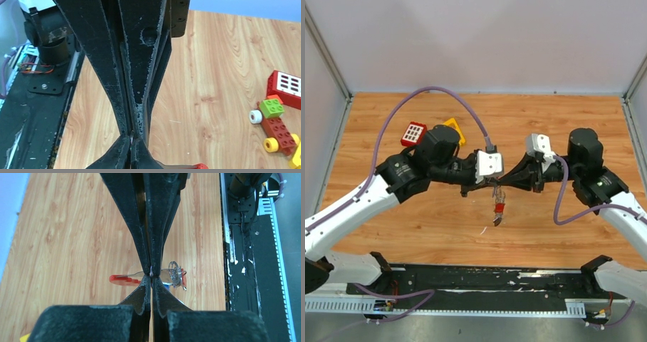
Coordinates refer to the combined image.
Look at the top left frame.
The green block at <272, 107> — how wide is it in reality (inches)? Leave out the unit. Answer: 1.6
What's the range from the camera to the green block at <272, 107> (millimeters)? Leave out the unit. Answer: 478
